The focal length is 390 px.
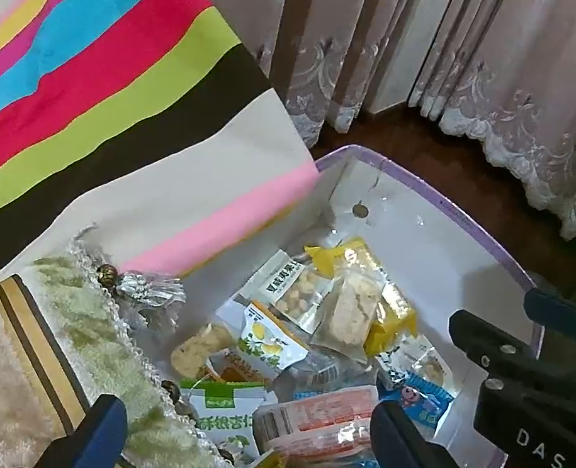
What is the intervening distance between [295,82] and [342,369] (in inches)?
33.06

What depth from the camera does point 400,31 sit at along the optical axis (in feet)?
3.883

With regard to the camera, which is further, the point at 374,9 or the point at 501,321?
the point at 374,9

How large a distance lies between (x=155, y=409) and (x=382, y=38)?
3.812 feet

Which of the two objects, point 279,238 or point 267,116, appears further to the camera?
point 279,238

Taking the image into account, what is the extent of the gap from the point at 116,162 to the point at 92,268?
0.324ft

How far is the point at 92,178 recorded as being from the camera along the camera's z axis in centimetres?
22.3

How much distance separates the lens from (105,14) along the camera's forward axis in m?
0.283

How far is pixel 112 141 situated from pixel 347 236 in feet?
0.885

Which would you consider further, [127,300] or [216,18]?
[216,18]

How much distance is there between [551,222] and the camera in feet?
5.028

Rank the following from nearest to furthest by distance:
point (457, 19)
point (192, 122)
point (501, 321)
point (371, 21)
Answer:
point (192, 122)
point (501, 321)
point (371, 21)
point (457, 19)

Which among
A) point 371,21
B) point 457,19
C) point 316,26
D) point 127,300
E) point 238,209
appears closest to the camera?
point 127,300

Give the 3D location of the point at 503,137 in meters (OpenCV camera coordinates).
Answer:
(0.919, -0.444, 1.450)

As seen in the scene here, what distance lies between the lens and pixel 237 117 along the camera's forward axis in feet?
0.905

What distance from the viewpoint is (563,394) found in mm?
100

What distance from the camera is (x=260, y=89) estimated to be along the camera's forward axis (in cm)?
28.1

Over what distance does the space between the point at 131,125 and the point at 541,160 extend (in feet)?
5.408

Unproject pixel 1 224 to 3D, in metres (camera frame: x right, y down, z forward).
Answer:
(-0.170, -0.013, 0.188)

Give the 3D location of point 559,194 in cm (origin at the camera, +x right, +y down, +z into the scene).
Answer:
(118.1, -22.3, 138.7)

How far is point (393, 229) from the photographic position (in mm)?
397

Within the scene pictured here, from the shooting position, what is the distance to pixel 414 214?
373mm

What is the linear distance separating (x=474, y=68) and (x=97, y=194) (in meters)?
1.585
